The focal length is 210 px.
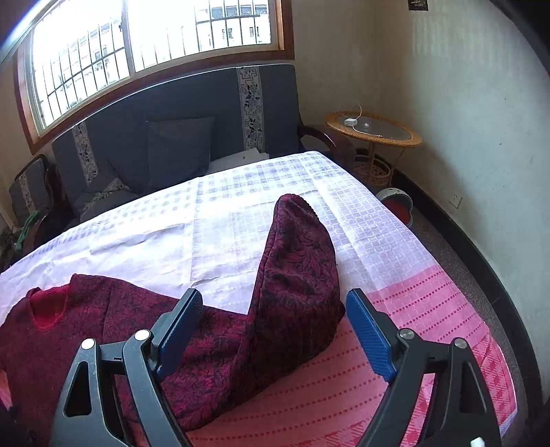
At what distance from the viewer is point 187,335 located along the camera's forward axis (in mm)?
81

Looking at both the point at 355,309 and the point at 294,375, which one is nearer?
the point at 355,309

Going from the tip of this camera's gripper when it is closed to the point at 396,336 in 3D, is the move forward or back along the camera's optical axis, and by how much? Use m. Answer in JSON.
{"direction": "back", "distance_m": 0.063}

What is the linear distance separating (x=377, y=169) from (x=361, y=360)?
1174 millimetres

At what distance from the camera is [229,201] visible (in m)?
0.36

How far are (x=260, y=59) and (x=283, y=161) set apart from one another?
985mm

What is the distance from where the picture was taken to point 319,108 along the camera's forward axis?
1.18 m

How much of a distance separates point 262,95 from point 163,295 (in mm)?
1047

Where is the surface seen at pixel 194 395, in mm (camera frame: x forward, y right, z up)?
(142, -73, -148)

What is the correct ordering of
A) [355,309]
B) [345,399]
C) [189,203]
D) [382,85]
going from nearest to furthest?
[355,309] < [345,399] < [189,203] < [382,85]

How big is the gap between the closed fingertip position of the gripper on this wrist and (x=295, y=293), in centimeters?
3.3

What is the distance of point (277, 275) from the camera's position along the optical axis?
16.0 centimetres

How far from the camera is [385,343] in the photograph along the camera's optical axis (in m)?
0.07

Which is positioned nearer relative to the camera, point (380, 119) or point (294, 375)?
point (294, 375)

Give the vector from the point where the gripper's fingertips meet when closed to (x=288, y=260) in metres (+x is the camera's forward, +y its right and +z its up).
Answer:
(0.051, 0.011, 0.014)

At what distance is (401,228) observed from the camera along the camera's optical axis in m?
0.28

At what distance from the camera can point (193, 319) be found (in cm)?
8.9

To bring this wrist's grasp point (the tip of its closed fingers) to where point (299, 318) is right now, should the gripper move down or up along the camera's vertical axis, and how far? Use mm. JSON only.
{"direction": "down", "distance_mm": 25}

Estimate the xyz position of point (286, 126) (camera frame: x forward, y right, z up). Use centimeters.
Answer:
(104.0, 6.9, 58.5)

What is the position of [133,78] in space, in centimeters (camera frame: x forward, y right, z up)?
(78.6, -84.2, 92.6)

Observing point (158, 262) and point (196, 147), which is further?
point (196, 147)

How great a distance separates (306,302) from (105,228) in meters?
0.42

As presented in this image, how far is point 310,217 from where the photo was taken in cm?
23.5

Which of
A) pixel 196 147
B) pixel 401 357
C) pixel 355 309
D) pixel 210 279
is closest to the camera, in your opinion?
pixel 401 357

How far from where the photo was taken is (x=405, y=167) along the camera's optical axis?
1.23m

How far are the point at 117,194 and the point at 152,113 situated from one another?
1.528 feet

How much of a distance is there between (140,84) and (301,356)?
140.1 centimetres
